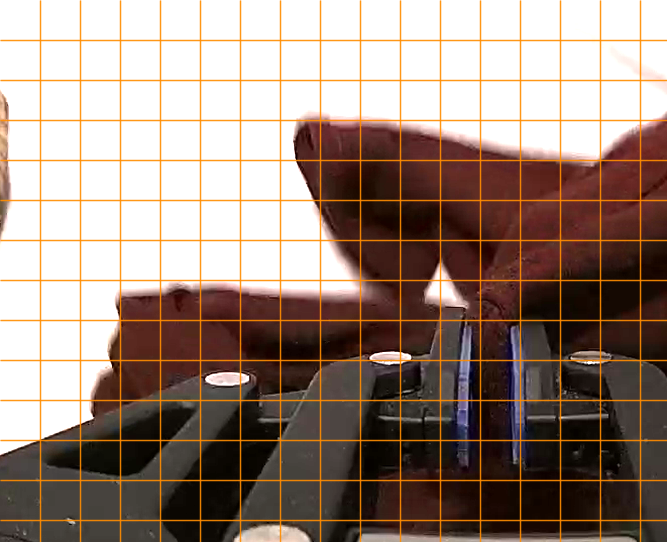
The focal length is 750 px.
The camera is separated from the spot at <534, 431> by 100 millimeters.
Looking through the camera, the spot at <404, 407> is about 105 millimeters away.
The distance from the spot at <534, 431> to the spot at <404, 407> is 18 millimeters.
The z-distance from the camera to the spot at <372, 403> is 100 millimeters.
